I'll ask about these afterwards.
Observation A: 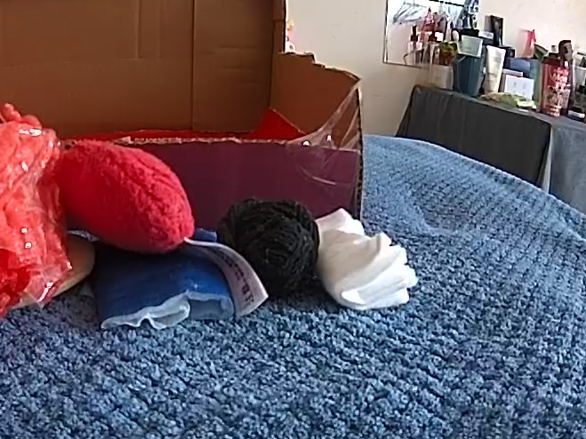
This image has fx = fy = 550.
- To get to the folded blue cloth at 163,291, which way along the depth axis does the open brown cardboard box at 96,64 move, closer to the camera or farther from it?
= closer
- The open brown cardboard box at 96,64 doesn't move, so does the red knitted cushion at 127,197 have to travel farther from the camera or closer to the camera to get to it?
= farther
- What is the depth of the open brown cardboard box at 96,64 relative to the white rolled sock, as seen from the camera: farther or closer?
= farther
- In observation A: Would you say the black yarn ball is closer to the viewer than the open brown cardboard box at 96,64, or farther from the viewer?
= closer
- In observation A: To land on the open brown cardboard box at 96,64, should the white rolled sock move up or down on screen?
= up
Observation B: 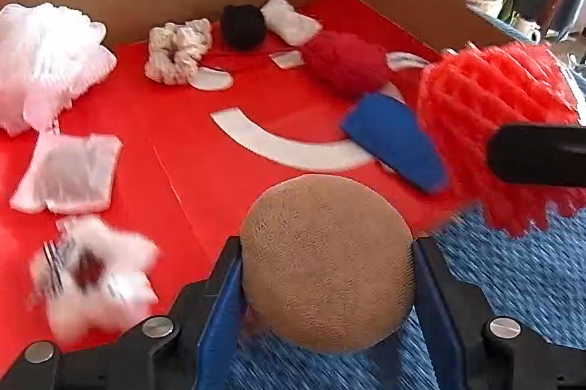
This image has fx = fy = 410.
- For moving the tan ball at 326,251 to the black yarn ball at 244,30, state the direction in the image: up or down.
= up
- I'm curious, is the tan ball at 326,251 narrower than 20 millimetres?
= No
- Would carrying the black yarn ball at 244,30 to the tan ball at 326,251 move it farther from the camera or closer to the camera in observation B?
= closer
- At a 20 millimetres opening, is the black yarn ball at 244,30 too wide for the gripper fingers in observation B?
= Yes
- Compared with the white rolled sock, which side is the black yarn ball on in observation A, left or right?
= left
